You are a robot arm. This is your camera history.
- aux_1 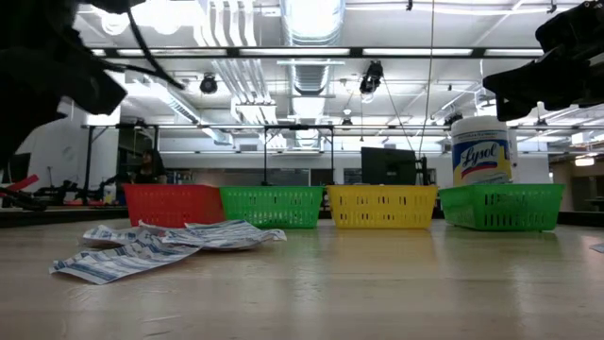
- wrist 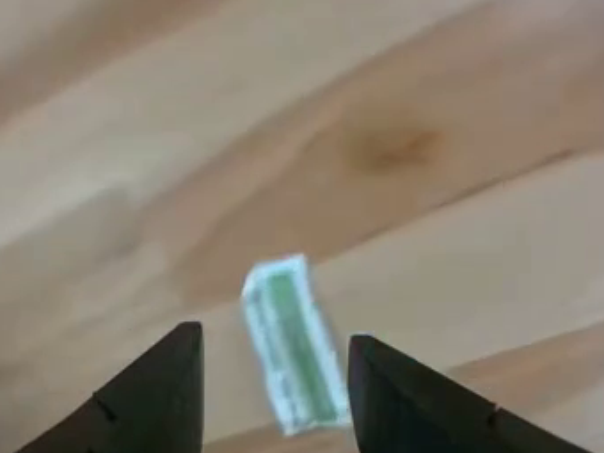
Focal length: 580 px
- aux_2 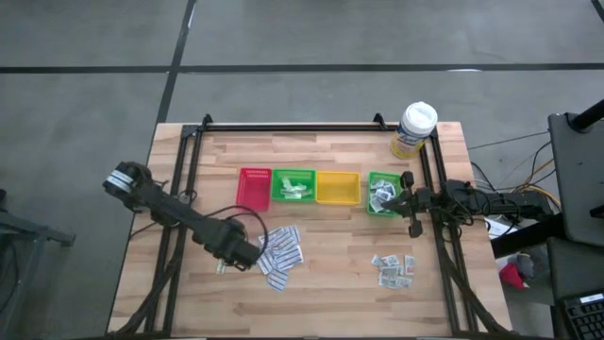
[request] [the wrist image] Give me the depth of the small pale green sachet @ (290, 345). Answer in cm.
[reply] 17
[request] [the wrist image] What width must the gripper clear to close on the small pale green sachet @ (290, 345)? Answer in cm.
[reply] 2
